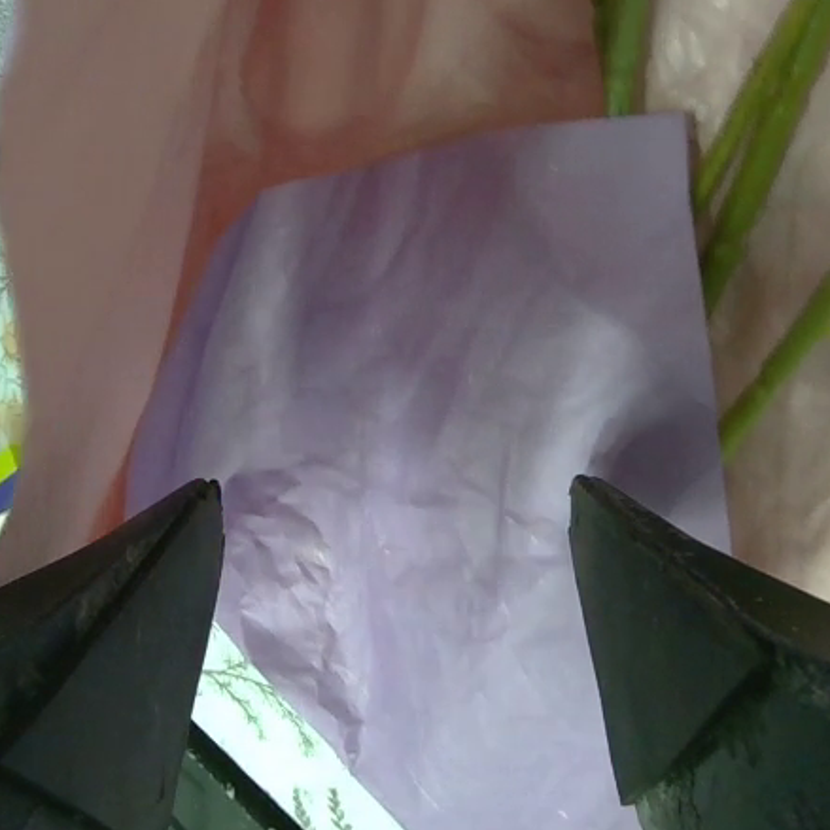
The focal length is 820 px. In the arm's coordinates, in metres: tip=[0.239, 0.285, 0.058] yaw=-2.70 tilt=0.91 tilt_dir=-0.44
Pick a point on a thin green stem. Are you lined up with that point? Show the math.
Thin green stem: pixel (755, 95)
Where the gripper would land if lowered vertically: (498, 455)
Offset right in the picture ≈ 0.045 m
Offset up in the picture ≈ 0.069 m
Picture right, in the arm's axes = (cos(yaw), sin(yaw)) = (cos(-2.70), sin(-2.70)) = (-0.904, -0.427)
Picture up, in the arm's axes = (-sin(yaw), cos(yaw)) = (0.427, -0.904)
Move = offset right × picture right + offset up × picture up = 0.045 × (-0.904, -0.427) + 0.069 × (0.427, -0.904) = (-0.011, -0.082) m
New position = tip + move = (0.239, 0.285) + (-0.011, -0.082) = (0.228, 0.203) m
Length of the move = √((-0.011)² + (-0.082)²) = 0.083 m
Lined up (within 0.02 m)? 0.083 ≥ 0.02, so no
